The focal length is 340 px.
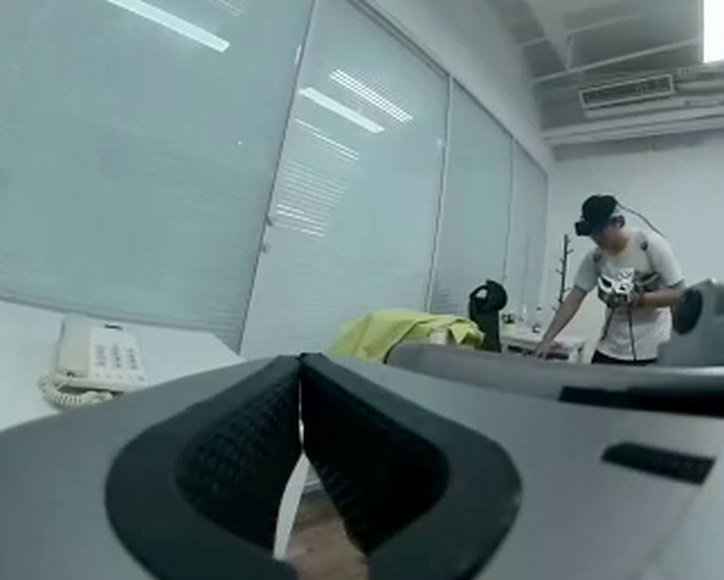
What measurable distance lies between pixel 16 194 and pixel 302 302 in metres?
0.98

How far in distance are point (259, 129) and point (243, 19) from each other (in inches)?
16.46

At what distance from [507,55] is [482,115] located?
0.96m

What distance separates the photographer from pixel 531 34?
246.8cm

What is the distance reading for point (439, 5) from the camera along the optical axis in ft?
5.47

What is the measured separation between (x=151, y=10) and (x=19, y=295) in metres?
0.93

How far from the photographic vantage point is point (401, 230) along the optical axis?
162.3 cm

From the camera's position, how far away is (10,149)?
515mm

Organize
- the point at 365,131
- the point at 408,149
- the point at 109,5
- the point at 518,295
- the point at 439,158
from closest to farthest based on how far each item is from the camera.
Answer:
the point at 109,5
the point at 365,131
the point at 408,149
the point at 439,158
the point at 518,295

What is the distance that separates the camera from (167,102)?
2.542 feet

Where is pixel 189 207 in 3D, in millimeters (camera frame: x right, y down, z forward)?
(-512, -227, 909)

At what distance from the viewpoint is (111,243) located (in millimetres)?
772

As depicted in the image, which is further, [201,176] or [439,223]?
[439,223]

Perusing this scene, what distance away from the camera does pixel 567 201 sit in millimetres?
3284

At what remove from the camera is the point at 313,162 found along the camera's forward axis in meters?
1.19

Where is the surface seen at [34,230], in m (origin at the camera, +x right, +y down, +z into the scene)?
(-0.822, -0.092, 0.618)

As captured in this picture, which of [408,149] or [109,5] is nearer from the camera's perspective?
[109,5]

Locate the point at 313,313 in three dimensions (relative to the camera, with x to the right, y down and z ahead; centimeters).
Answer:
(-18.1, 9.3, 132.5)

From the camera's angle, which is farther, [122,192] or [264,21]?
[264,21]

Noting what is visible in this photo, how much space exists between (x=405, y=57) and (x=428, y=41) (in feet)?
0.94

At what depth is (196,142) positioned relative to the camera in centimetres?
87.3

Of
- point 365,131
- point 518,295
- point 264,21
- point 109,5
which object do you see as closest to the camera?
point 109,5

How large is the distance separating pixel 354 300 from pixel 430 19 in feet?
5.54
